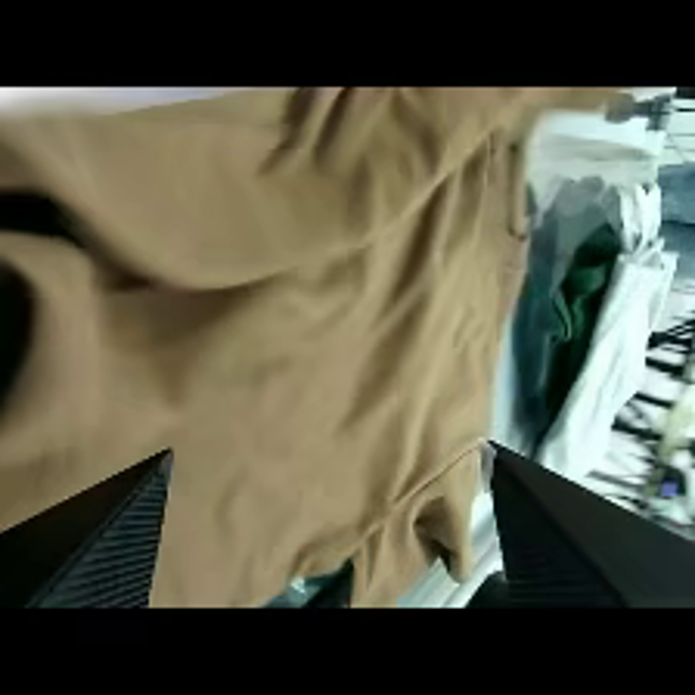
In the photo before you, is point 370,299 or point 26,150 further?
point 370,299

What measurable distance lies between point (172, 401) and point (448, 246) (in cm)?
23.9

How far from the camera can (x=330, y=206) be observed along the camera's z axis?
352 mm

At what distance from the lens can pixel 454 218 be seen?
472mm

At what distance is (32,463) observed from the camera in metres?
0.252

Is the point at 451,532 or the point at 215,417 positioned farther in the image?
the point at 451,532

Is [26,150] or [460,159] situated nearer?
[26,150]

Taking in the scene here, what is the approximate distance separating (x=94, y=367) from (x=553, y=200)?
48.6 cm

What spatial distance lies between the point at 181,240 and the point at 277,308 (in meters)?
0.075

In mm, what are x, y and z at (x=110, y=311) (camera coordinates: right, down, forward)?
(-75, -17, 263)

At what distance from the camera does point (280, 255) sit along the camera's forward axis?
13.02 inches

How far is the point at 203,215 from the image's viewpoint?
286 millimetres

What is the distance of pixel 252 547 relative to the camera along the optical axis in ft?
1.258

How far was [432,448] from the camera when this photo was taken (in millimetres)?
556

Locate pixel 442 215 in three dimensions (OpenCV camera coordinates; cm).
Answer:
(7.2, -8.8, 45.7)

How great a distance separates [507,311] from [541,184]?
10.7cm

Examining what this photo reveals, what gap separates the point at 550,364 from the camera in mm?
796

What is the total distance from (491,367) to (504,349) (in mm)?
67

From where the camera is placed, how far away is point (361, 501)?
1.565ft

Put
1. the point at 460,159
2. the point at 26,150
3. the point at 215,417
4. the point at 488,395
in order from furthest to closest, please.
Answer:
the point at 488,395 > the point at 460,159 > the point at 215,417 > the point at 26,150

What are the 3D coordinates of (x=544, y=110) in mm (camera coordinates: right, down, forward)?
(164, -186, 555)

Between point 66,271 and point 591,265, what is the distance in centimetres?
62.7

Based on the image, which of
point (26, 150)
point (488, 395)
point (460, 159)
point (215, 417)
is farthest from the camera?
point (488, 395)
